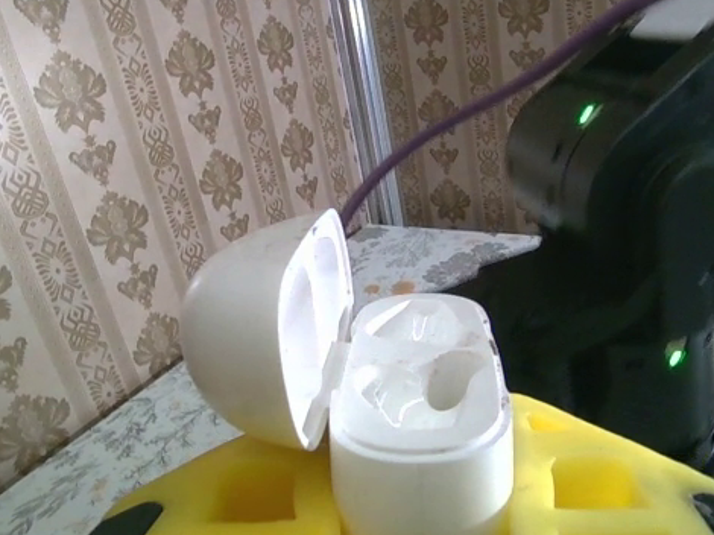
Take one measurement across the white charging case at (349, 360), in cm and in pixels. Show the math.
Real size ≈ 4.4 cm
Opposite edges: (241, 239), (496, 525)
Apparent size = √((496 − 241)² + (525 − 239)²) = 383 px
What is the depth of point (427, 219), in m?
0.95
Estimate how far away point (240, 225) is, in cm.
72.5
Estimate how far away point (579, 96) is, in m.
0.20
